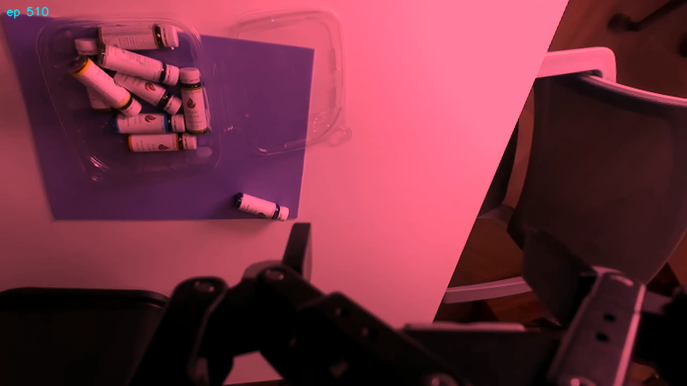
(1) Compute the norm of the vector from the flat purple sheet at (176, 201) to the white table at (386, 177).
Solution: About 31.3 centimeters
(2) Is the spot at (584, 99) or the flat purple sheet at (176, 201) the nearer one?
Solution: The flat purple sheet at (176, 201)
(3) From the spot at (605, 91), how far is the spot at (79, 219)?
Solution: About 88.8 centimeters
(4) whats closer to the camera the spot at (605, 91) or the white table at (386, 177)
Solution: The white table at (386, 177)
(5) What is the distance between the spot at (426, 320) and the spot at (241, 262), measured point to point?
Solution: About 43.8 centimeters
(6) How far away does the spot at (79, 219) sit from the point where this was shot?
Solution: About 53.6 centimeters
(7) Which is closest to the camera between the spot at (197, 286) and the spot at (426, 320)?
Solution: The spot at (197, 286)
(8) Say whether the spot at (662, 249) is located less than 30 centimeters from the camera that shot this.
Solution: No
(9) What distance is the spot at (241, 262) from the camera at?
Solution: About 64.1 centimeters
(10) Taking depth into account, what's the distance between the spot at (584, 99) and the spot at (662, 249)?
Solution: About 31.8 centimeters
